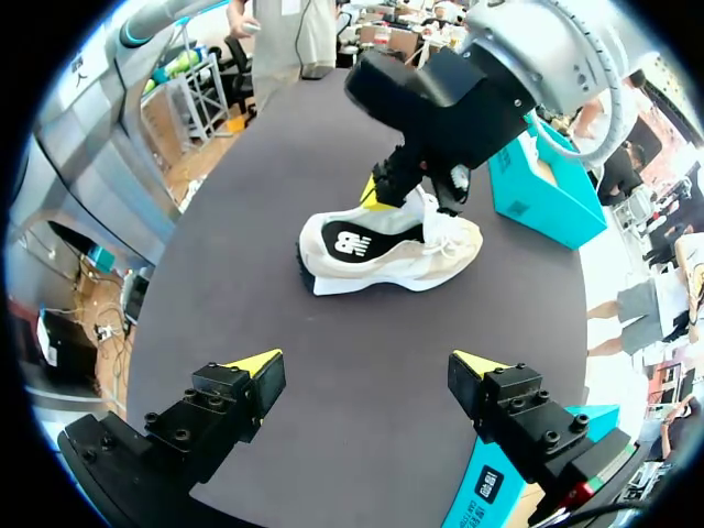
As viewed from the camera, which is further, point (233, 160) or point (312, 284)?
point (233, 160)

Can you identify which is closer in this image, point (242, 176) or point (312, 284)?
point (312, 284)

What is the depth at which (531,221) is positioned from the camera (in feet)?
1.400

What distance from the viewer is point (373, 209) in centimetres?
23.1

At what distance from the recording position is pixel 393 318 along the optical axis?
33.9 centimetres

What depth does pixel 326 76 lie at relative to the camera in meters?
0.616

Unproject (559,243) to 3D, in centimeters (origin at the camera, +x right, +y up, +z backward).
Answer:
(49.8, 7.0, -44.8)

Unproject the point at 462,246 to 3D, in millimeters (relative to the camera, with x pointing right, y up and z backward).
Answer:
(142, 36, -328)

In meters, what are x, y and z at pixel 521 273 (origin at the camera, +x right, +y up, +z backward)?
(0.313, -0.006, -0.397)

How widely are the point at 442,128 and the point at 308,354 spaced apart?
0.308 metres

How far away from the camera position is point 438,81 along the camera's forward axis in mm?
101

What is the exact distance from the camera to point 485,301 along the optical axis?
36.5cm

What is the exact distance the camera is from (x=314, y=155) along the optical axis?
44.3 cm

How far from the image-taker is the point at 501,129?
4.47 inches

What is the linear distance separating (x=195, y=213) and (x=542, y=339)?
74.2 cm

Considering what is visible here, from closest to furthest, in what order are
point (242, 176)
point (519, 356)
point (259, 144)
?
1. point (519, 356)
2. point (242, 176)
3. point (259, 144)

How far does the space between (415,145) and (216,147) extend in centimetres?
204.0

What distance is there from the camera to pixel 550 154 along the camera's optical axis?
1.758 ft

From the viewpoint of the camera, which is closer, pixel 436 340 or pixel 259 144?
pixel 436 340

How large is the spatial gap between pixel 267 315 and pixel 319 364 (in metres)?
0.106

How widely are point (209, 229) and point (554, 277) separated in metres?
0.735

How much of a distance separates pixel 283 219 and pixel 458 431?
18.11 inches

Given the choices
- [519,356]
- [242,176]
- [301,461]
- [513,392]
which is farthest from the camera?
[242,176]
